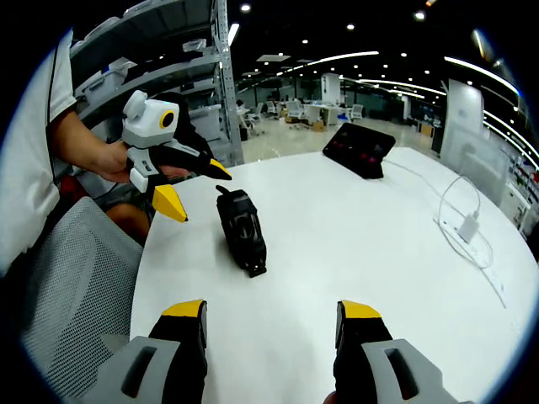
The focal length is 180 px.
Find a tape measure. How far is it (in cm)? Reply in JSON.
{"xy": [241, 230], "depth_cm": 21.0}
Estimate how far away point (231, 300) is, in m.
0.20
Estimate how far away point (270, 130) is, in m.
3.92
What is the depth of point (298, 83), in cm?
461.6
